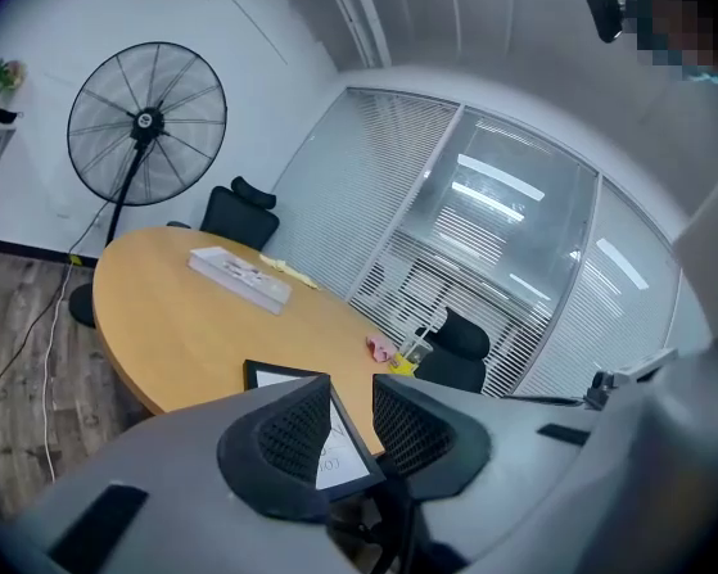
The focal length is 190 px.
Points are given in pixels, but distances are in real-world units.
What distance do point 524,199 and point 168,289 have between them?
1.556 m

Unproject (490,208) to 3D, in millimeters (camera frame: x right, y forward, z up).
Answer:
(761, 960, 445)

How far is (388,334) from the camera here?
108.6cm

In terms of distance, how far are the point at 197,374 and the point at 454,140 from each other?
1.617 metres

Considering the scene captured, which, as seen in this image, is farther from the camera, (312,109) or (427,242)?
(312,109)

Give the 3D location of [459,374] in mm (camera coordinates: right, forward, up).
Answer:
(442, 772, -387)

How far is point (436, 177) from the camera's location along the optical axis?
3.508 ft

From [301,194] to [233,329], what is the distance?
131.9 cm

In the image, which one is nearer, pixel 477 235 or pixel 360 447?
pixel 360 447

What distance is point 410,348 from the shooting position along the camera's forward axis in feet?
1.880

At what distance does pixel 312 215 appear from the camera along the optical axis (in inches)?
51.02

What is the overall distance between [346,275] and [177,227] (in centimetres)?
88.0

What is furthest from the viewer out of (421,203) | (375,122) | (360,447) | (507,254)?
(375,122)

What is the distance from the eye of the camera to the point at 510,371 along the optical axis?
86.1 centimetres

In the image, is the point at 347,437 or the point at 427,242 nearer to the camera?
the point at 347,437

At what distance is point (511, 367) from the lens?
0.862 metres

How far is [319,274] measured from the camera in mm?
1234

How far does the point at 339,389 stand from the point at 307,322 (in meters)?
0.239

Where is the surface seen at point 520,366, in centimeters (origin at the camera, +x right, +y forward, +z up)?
(87.3, 84.5, -43.5)

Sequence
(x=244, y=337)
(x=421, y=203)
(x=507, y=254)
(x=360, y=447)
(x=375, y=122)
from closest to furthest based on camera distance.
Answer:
(x=360, y=447) → (x=244, y=337) → (x=507, y=254) → (x=421, y=203) → (x=375, y=122)

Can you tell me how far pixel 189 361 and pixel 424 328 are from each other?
745mm

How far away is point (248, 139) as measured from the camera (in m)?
1.133

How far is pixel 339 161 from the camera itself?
4.182 feet
